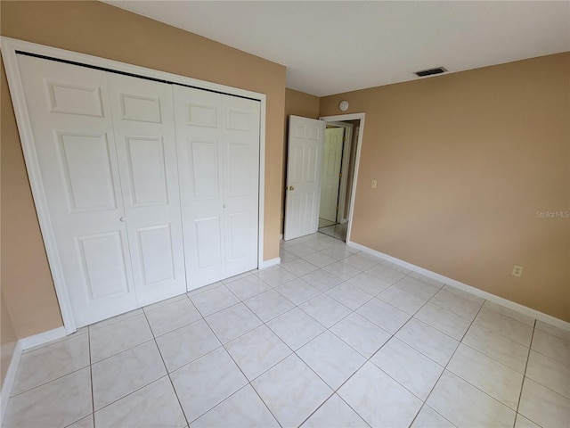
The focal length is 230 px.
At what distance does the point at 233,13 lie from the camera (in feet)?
5.36

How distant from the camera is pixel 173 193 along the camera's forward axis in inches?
81.6

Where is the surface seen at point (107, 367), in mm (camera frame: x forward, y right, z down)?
(1553, -1203, 1040)

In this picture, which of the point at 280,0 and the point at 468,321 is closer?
the point at 280,0

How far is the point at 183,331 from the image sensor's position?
1889 mm

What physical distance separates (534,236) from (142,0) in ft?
12.2

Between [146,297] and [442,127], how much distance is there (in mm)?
3600

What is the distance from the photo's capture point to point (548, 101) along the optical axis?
78.8 inches

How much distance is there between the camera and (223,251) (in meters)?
2.56

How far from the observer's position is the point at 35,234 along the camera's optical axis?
1.57m

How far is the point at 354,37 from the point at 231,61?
111 centimetres

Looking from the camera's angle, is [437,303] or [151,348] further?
[437,303]

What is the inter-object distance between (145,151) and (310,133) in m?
2.55

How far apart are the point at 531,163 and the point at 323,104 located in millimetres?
2811

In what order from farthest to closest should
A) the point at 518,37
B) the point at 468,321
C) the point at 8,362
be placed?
the point at 468,321 > the point at 518,37 > the point at 8,362

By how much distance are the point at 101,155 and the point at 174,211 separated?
672mm

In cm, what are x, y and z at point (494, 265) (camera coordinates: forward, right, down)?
(243, 222, 54)

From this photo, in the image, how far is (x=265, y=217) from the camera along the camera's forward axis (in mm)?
2814

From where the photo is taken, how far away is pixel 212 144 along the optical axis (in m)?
2.21

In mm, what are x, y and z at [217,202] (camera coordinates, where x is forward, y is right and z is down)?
(2377, -697, -115)

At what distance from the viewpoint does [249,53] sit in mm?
2260

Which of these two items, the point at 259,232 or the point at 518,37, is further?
the point at 259,232

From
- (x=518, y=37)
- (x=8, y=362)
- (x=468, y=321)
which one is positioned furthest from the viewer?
(x=468, y=321)
